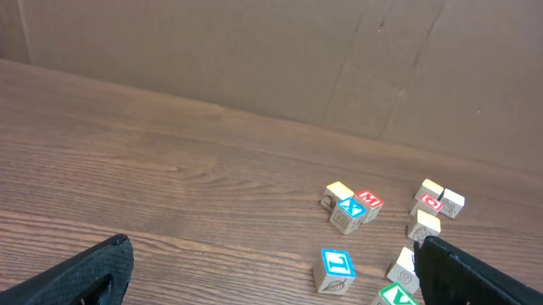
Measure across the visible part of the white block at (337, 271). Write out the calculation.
Real span ≈ 4.1 cm
Endpoints: (313, 271), (355, 271)
Apparent span = 355 - 313 = 42 px
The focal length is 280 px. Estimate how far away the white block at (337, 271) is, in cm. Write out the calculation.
Depth = focal length × real span / apparent span = 280 × 4.1 / 42 = 27.3 cm
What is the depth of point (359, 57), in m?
0.56
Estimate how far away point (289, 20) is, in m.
0.53
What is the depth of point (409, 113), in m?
0.62
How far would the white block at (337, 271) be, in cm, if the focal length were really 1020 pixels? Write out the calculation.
Depth = focal length × real span / apparent span = 1020 × 4.1 / 42 = 99.6 cm
